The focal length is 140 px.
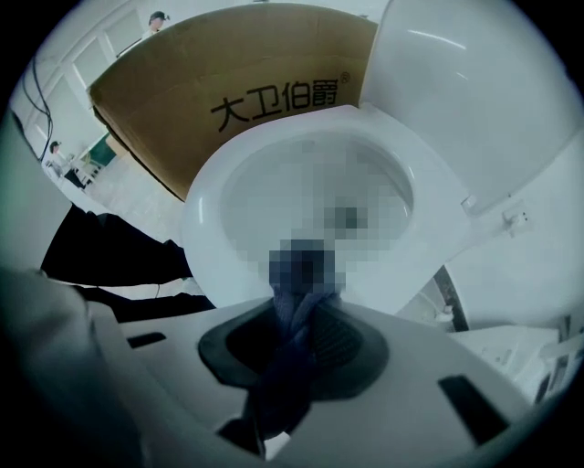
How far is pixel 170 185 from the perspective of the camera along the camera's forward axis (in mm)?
336

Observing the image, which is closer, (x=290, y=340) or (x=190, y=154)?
(x=290, y=340)

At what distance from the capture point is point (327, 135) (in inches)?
9.93

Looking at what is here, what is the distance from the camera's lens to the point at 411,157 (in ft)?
0.671

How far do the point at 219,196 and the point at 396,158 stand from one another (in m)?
0.335

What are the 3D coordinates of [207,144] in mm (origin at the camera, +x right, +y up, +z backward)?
(-235, 236, -304)

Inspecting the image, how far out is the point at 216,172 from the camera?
0.684 ft

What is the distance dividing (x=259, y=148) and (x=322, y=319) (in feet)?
0.902

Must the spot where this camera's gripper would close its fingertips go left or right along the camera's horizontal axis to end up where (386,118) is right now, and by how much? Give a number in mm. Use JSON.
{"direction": "right", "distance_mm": 212}

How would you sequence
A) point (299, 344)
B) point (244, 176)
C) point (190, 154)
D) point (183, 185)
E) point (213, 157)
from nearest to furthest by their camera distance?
point (299, 344) → point (213, 157) → point (244, 176) → point (190, 154) → point (183, 185)

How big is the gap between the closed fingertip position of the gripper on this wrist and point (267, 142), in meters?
0.260

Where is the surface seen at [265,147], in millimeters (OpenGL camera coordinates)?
(-53, 159, -236)

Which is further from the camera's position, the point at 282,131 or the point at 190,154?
the point at 190,154

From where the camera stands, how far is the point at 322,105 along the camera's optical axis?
0.333 meters

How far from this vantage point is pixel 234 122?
0.947 ft

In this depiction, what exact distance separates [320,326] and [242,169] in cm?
26.0

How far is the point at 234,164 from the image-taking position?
21.9 cm

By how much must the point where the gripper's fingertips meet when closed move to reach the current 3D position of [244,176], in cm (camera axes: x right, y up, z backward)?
(-9.0, 16.0, -14.5)

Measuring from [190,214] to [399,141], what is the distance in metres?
0.404

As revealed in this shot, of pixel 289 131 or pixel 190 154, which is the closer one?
pixel 289 131

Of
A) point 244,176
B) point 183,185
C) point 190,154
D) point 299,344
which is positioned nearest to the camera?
point 299,344

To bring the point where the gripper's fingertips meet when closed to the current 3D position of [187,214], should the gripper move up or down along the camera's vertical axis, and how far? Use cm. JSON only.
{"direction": "up", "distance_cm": 7.9}

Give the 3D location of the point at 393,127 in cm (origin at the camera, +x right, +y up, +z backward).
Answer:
(21.2, 22.0, -21.3)

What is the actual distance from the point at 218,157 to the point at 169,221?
745 millimetres

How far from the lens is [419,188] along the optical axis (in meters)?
0.201

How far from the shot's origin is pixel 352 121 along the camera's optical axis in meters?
0.240

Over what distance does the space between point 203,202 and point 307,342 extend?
22.6cm
